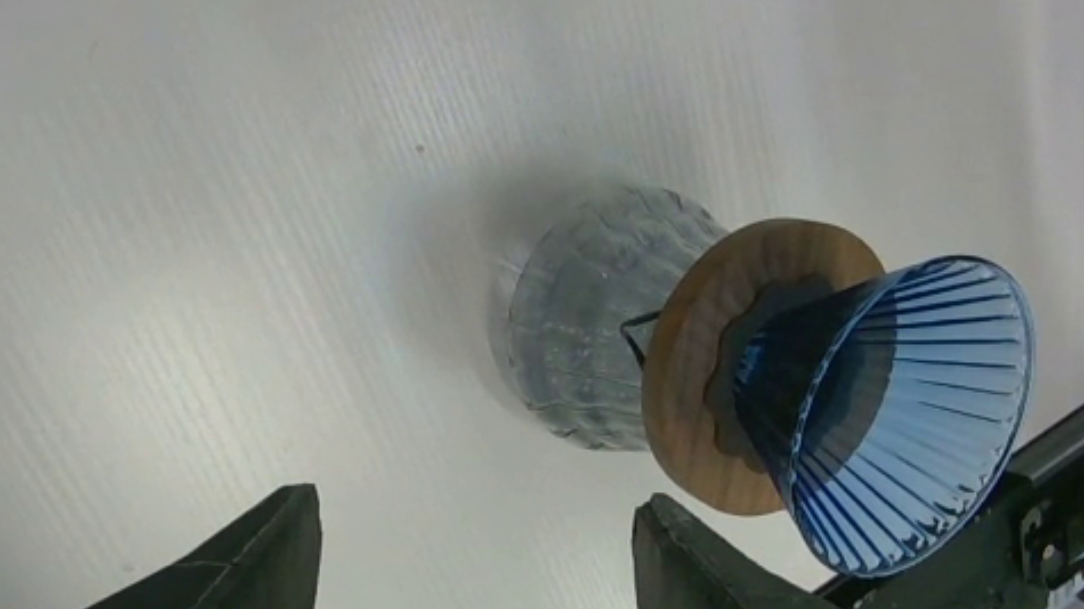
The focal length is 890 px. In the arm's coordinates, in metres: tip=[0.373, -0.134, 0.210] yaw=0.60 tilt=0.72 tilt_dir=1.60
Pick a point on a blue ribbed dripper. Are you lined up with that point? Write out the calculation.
Blue ribbed dripper: at (877, 391)
Where the gripper would land if it went straight down: (246, 324)
Offset right in the image ≈ 0.187 m
Offset up in the image ≈ -0.020 m
Image right, in the arm's axes = (cos(yaw), sin(yaw)) = (cos(0.60), sin(0.60)) = (0.825, 0.565)
Image up, in the arm's axes = (-sin(yaw), cos(yaw)) = (-0.565, 0.825)
Move = offset right · image right + offset up · image up = 0.187 · (0.825, 0.565) + (-0.020) · (-0.565, 0.825) = (0.166, 0.089) m
New position = tip + move = (0.373, -0.134) + (0.166, 0.089) = (0.539, -0.045) m
Distance to move = √(0.166² + 0.089²) = 0.188 m
Lined up (within 0.02 m)? 0.188 ≥ 0.02, so no
